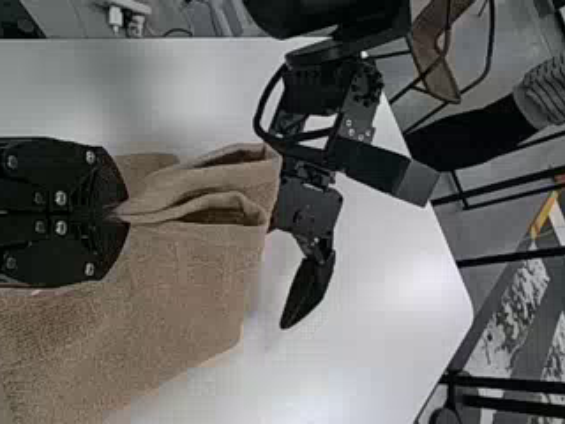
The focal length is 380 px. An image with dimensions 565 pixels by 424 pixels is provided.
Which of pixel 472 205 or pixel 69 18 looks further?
pixel 472 205

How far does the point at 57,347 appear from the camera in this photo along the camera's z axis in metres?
0.269

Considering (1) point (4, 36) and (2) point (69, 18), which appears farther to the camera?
(2) point (69, 18)

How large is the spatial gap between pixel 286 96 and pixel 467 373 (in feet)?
7.922

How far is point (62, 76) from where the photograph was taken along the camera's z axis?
1.114 feet

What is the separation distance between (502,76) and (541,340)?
8.466 feet

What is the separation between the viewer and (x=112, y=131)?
36.0cm

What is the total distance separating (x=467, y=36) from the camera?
12.763 feet

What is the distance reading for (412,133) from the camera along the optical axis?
7.845 feet

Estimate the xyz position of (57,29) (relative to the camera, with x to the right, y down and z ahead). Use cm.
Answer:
(-70.7, -57.4, 114.5)

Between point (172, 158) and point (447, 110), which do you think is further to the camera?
point (447, 110)

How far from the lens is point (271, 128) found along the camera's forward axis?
1.277 feet

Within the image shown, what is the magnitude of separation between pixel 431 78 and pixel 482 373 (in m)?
1.824

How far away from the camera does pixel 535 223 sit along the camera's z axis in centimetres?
392.6

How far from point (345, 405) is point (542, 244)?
4221 millimetres

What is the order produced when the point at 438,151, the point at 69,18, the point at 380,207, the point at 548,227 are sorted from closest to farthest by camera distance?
the point at 380,207
the point at 69,18
the point at 438,151
the point at 548,227

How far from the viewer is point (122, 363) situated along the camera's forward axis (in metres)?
0.303

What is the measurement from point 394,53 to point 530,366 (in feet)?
8.214

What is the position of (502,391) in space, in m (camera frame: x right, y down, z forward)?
(1.416, 1.162, 2.569)

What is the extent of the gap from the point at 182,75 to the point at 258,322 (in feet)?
0.966

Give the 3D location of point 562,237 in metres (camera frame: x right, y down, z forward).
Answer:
(3.037, 0.279, 4.362)

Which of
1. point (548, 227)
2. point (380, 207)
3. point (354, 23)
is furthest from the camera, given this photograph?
point (548, 227)

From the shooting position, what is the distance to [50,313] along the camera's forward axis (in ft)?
0.891
